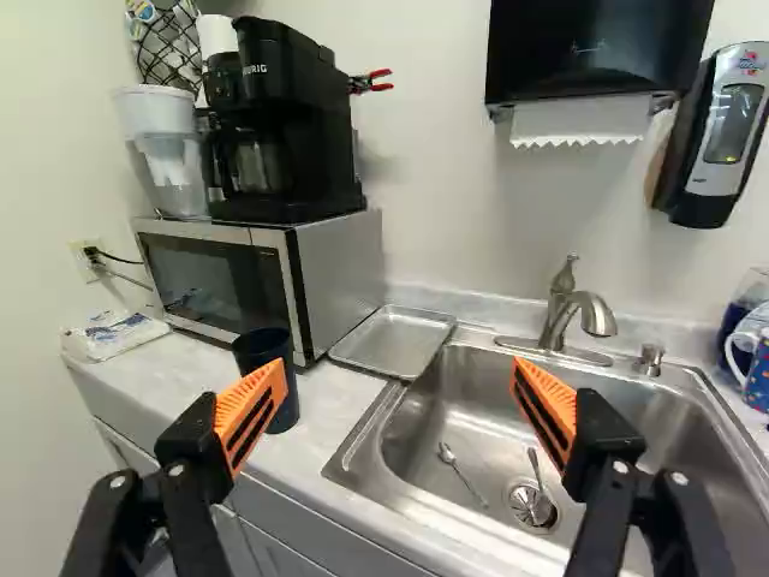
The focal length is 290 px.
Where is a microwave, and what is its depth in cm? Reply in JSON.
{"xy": [228, 279], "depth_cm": 61.2}
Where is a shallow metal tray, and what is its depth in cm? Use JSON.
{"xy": [399, 339], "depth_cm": 77.3}
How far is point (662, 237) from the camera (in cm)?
63.0
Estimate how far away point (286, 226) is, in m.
0.534
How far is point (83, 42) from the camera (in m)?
0.642
